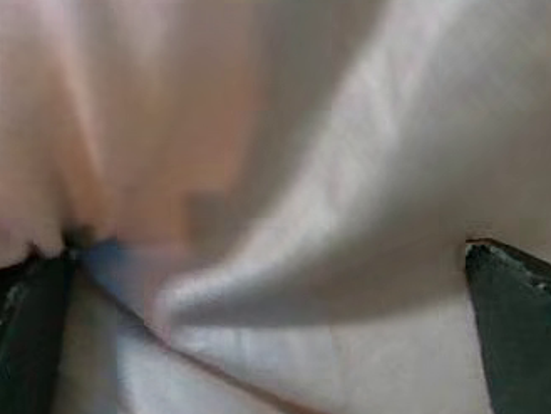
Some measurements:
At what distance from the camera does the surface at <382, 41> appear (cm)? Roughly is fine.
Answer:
8
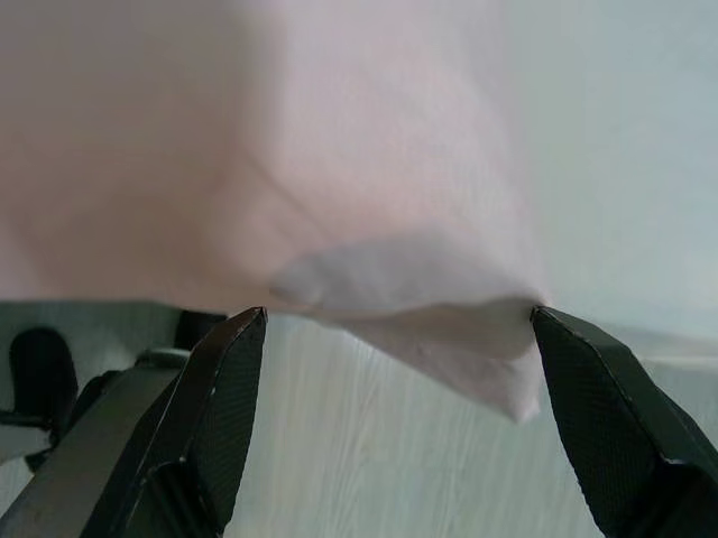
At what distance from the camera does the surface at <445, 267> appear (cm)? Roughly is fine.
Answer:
10
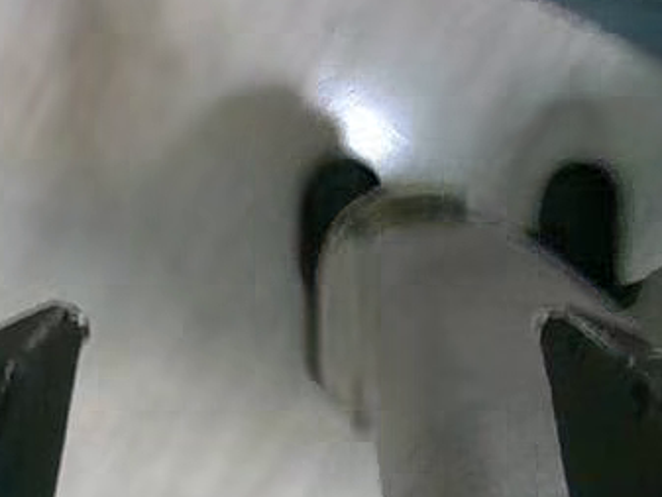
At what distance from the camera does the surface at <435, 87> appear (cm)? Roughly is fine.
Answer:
62
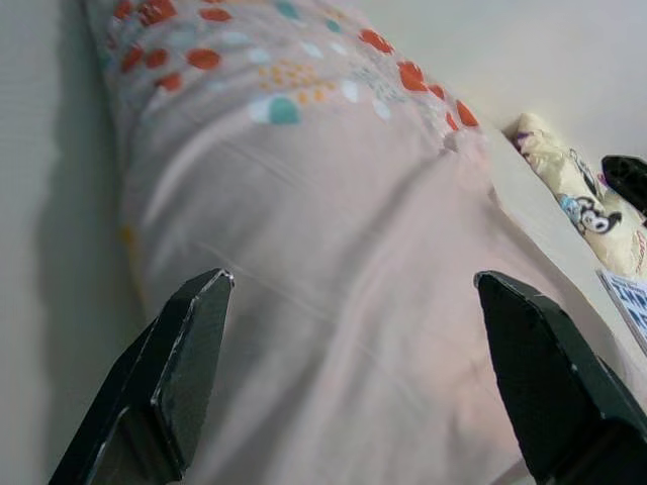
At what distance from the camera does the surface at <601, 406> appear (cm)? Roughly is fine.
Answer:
6
